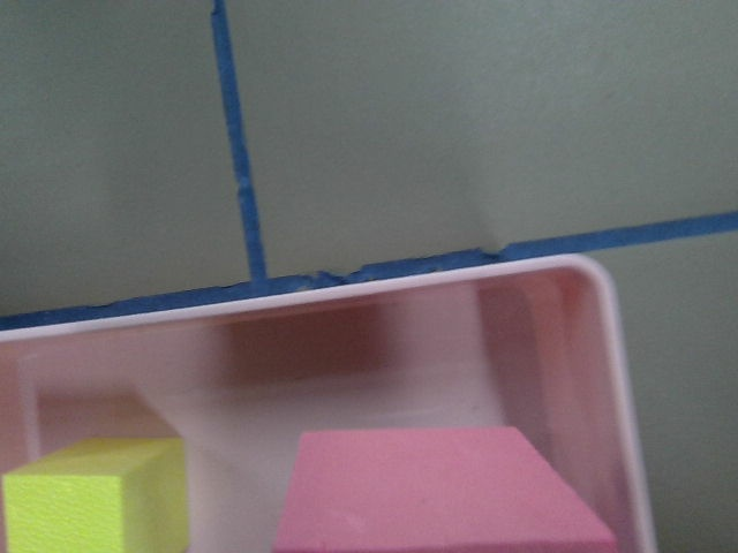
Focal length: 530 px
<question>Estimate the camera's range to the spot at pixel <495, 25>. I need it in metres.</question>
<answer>Depth: 0.290 m.</answer>
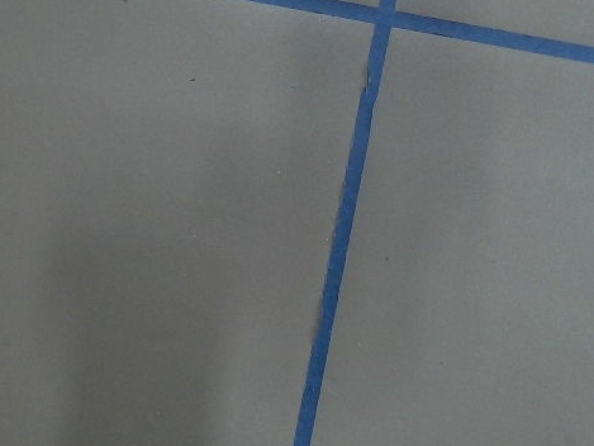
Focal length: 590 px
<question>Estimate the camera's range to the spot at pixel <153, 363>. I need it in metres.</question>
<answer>Depth: 0.356 m.</answer>
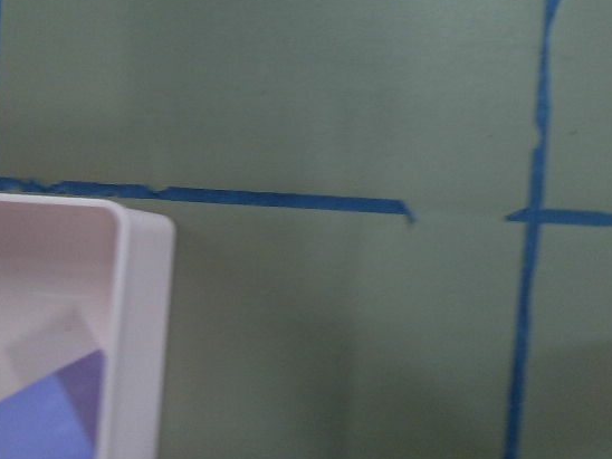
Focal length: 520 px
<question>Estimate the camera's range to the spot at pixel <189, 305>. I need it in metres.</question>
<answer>Depth: 0.378 m.</answer>
